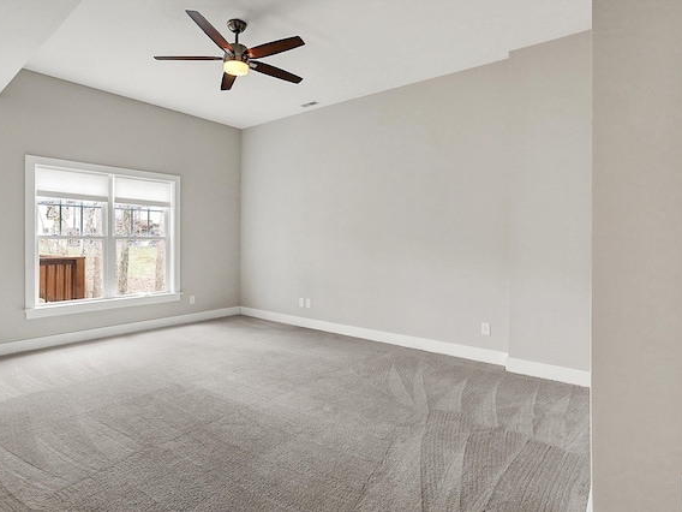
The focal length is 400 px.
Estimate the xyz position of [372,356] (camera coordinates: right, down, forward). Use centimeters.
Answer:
(35, 111, 444)

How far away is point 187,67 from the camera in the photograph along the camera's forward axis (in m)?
4.26

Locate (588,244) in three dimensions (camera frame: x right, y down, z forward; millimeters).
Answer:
(2193, -102, 3620)

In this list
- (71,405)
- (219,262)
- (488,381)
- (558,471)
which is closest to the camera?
(558,471)

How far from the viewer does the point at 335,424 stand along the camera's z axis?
9.15 ft

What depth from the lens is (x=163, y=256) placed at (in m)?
5.87

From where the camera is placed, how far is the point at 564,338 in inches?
148

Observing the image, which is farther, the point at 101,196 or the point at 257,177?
the point at 257,177

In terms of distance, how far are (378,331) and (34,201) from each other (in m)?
4.31

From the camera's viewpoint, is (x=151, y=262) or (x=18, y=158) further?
(x=151, y=262)

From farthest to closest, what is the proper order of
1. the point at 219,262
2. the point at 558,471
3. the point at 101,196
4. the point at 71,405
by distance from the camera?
the point at 219,262
the point at 101,196
the point at 71,405
the point at 558,471

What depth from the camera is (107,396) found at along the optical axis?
10.4 ft

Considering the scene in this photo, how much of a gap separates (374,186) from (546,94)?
211 cm

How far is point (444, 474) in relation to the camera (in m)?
2.21

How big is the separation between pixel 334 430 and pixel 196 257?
4219 mm

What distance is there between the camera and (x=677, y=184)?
138cm

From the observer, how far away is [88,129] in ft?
15.8

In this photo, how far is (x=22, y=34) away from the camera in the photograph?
289cm

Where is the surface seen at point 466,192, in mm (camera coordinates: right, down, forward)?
(1365, -689, 4419)

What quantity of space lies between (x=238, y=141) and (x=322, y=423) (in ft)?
17.2

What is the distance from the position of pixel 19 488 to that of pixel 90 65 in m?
4.00

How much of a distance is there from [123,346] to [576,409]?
4604 mm

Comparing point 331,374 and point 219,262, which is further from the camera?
point 219,262
